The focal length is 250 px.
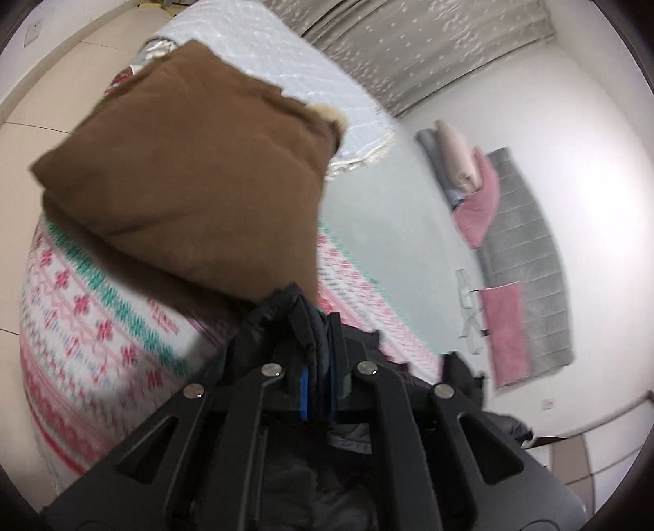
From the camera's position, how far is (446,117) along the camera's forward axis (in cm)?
218.6

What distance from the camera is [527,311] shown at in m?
1.346

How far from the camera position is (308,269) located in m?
0.201

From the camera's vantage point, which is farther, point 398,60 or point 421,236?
point 398,60

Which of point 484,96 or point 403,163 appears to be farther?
point 484,96

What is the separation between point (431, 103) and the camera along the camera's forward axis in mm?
2308

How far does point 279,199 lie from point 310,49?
1.008 meters

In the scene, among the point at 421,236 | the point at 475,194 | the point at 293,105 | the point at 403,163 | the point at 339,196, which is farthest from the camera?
the point at 475,194

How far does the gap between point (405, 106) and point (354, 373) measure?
304.7 centimetres

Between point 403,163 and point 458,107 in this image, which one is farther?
point 458,107

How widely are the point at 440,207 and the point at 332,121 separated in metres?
1.104

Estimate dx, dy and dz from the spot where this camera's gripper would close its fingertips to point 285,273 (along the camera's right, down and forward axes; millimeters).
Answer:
(-23, -24, 51)

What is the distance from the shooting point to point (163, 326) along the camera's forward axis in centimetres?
16.7

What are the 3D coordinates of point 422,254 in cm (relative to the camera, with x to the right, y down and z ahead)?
(31.3, -1.4, 71.0)

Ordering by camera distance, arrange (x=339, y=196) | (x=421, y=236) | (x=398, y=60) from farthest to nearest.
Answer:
(x=398, y=60), (x=421, y=236), (x=339, y=196)

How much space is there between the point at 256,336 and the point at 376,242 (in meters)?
0.432

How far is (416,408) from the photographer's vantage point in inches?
2.41

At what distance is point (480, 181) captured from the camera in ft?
4.513

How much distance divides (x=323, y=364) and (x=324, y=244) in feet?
0.953

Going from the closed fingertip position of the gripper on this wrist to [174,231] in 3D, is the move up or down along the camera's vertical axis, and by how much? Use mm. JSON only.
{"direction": "up", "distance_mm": 51}

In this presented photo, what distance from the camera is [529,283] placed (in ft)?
4.559

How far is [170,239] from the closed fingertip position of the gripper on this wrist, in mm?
103

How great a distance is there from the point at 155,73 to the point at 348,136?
539 mm

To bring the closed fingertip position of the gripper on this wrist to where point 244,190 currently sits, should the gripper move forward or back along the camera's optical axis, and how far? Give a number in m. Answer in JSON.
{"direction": "forward", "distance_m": 0.042}

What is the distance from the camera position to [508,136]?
5.576 feet

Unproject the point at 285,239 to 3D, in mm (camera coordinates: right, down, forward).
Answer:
(-25, -15, 188)

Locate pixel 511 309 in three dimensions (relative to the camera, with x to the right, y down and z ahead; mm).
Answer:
(1290, 338, 1283)
